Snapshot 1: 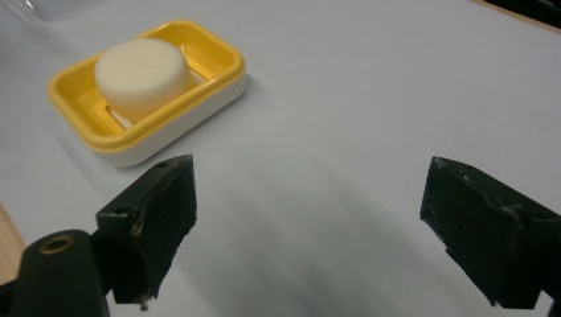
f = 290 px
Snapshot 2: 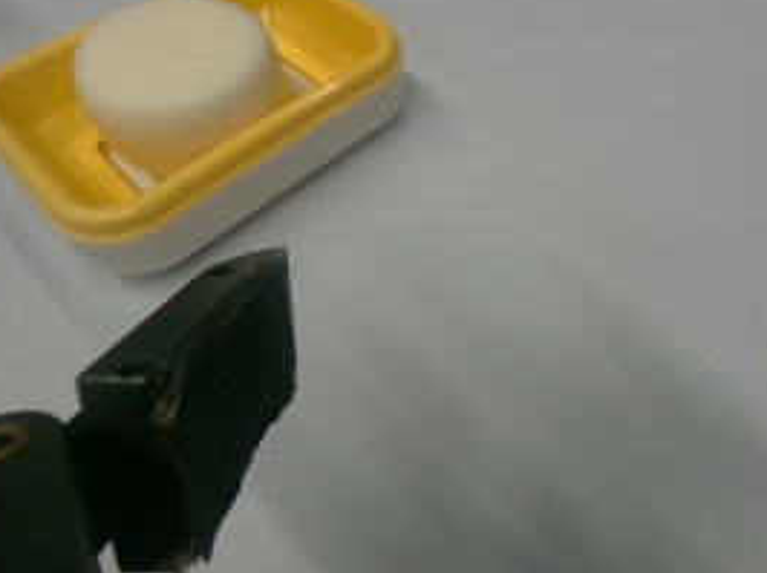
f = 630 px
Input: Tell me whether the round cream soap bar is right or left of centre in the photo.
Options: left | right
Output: left
